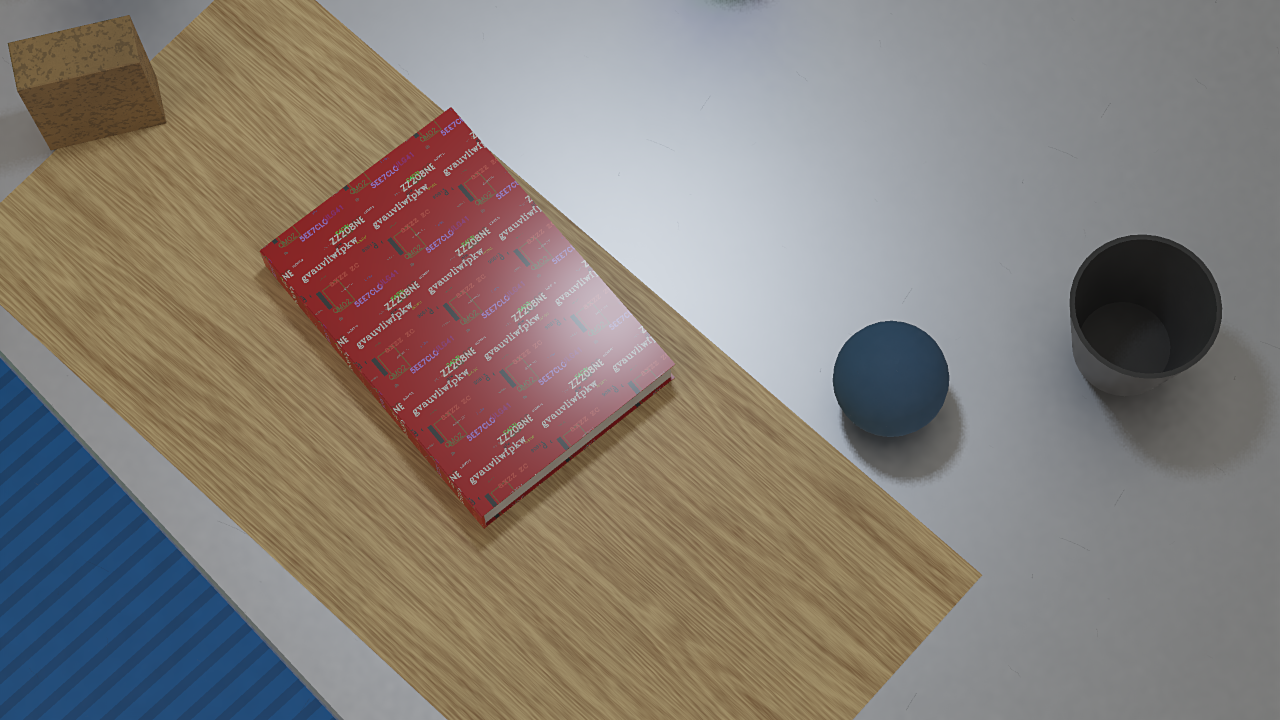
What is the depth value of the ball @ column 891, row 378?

approx. 1.49 metres

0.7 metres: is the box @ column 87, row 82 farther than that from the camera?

yes

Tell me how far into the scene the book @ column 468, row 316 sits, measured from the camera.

approx. 1.54 metres

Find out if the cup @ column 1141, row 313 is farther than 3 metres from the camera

no

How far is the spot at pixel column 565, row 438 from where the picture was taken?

approx. 1.52 metres

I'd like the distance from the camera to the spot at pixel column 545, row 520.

approx. 1.53 metres

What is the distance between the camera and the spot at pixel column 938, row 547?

approx. 1.53 metres

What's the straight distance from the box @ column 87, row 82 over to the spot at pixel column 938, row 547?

approx. 0.56 metres

